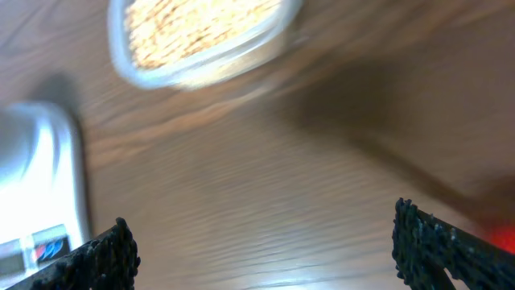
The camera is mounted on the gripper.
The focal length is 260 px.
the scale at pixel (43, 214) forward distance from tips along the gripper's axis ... 163 millimetres
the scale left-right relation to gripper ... Left
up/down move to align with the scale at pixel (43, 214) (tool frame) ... Down: 126 millimetres
